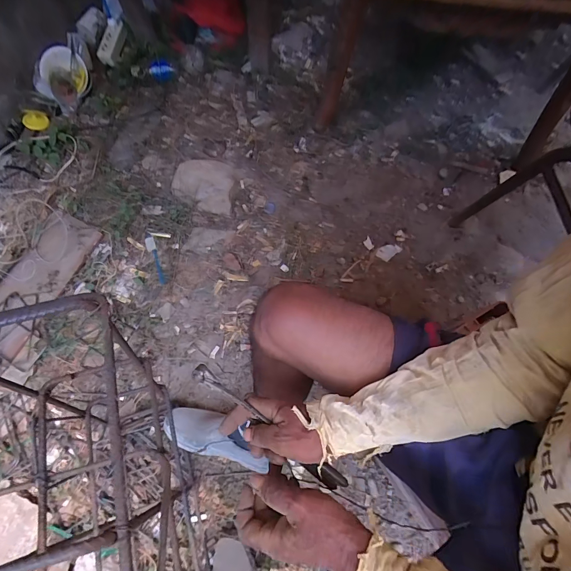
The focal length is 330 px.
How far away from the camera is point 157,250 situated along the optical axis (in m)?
0.926

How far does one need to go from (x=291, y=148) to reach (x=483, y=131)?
2.046 feet

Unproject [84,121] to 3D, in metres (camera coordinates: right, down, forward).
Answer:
(-0.684, -0.558, 1.091)

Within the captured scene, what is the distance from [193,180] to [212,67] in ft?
1.550

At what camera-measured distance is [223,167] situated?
0.981 m

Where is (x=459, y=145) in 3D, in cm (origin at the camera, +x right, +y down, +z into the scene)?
(54.5, -44.0, 106.1)

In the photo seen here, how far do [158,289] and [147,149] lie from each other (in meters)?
0.486

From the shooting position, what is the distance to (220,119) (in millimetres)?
1072

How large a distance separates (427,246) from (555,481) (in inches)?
29.41

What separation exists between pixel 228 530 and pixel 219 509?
0.043m

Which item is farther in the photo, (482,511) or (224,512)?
(224,512)

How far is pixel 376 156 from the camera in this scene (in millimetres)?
1024

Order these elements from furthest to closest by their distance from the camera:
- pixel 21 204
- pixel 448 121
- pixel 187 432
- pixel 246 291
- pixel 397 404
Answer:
pixel 448 121
pixel 21 204
pixel 246 291
pixel 187 432
pixel 397 404

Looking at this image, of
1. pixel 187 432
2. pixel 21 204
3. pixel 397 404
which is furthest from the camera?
pixel 21 204

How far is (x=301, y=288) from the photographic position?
0.434 metres

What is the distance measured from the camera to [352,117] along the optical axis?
1.062 m

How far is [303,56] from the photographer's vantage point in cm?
117.5

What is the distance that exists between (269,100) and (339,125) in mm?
250

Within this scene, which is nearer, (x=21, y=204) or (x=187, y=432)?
(x=187, y=432)

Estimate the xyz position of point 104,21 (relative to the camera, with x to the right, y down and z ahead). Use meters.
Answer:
(-0.650, -0.946, 1.157)

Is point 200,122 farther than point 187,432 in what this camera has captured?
Yes

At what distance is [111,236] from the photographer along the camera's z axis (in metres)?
0.933

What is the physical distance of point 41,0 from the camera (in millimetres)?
1023
